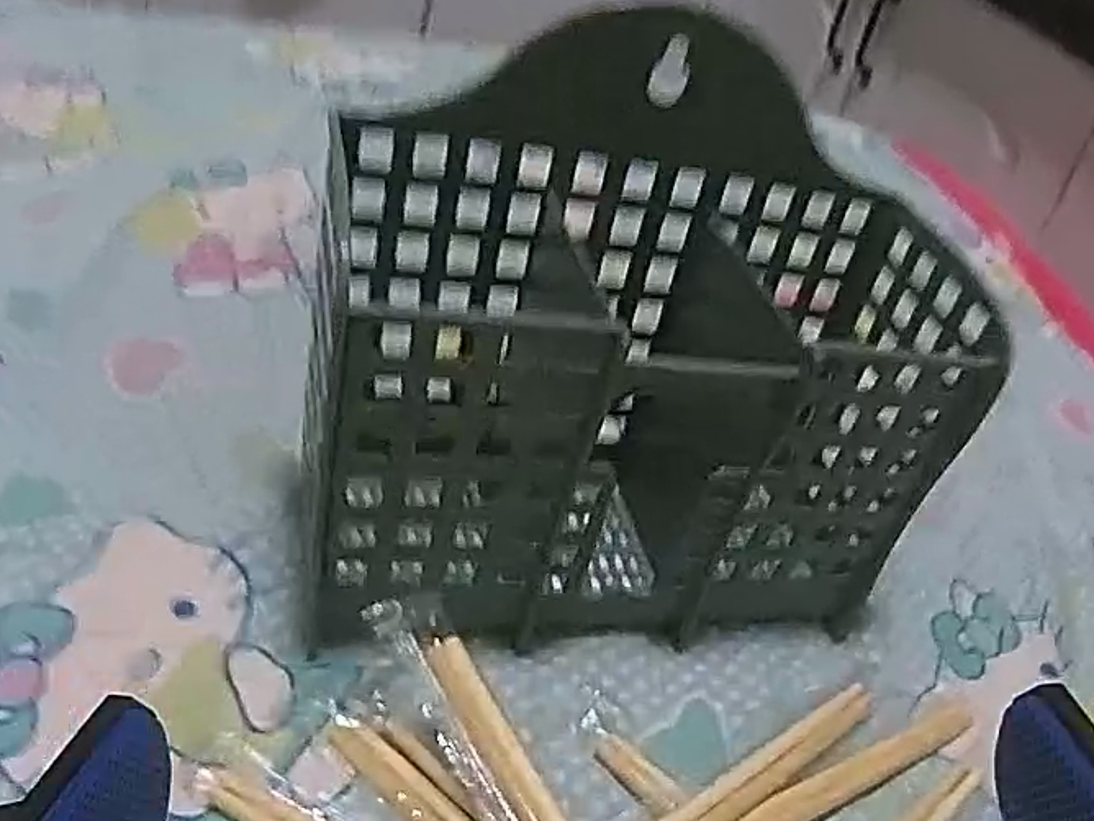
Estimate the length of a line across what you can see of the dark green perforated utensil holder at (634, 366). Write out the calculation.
True span ≈ 17.0 cm
Edges: (650, 7), (659, 629)
Span in the image = √((659 - 650)² + (629 - 7)²) = 622 px
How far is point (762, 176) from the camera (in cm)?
28.0
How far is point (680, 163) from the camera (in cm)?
27.1
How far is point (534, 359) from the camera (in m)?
0.21
